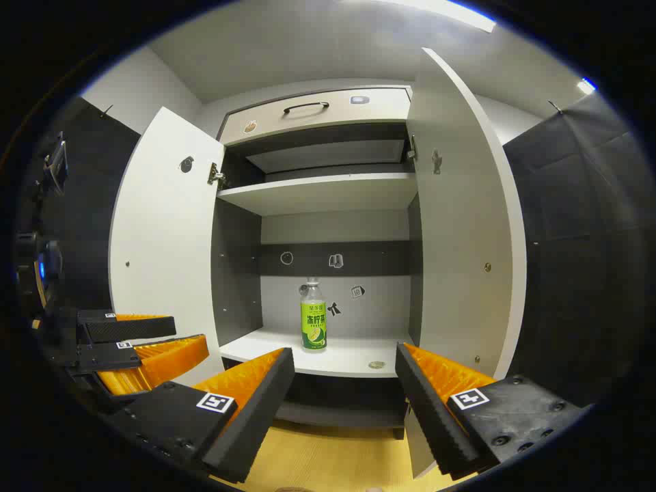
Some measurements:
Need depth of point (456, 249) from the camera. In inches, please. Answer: 8.6 in
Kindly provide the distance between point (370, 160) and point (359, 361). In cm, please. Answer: 65.1 cm
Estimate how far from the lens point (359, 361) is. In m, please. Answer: 0.428 m
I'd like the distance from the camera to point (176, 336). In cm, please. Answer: 32.0 cm
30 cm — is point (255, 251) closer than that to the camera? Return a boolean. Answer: false
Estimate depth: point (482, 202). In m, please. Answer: 0.150 m
